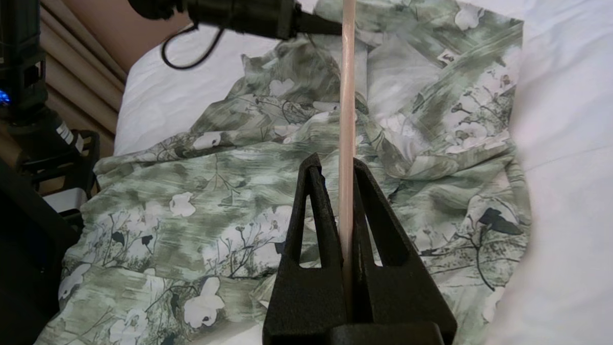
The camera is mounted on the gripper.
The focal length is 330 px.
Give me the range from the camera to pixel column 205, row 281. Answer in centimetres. 31.9
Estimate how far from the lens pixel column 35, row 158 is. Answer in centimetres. 63.4
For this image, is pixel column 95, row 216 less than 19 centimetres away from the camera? nope
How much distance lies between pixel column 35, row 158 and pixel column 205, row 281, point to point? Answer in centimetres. 55.0
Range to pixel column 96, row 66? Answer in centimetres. 151.5
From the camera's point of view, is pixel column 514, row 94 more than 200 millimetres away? yep
